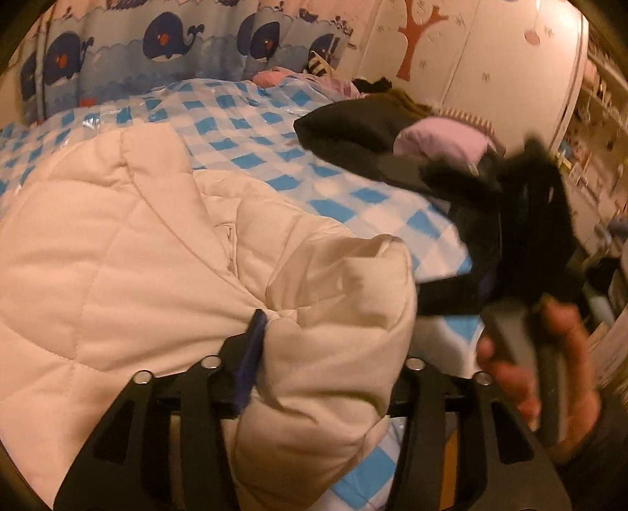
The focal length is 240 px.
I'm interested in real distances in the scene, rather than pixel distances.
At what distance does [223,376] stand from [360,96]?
3.635 feet

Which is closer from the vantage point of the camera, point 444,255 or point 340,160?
point 444,255

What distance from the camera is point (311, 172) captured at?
0.46m

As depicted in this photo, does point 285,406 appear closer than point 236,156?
Yes

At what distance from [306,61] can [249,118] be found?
2.550 ft

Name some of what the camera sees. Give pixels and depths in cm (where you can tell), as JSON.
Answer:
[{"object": "cream quilted jacket", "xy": [118, 244]}, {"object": "bed", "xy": [243, 130], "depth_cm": 56.3}]

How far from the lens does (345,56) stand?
42.82 inches

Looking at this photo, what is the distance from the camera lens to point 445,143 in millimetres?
393

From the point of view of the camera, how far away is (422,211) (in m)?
0.41

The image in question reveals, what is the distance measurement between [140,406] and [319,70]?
1360mm

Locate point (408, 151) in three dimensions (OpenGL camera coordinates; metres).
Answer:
(0.203, 0.221, -0.452)

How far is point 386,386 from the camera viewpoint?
0.221ft

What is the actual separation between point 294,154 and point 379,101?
13.63 inches

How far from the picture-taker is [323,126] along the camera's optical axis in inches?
19.95

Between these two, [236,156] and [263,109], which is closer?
[236,156]

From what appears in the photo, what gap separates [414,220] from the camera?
382mm

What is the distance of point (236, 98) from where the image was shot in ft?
2.02

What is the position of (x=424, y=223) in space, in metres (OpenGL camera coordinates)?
(0.194, 0.056, -0.383)
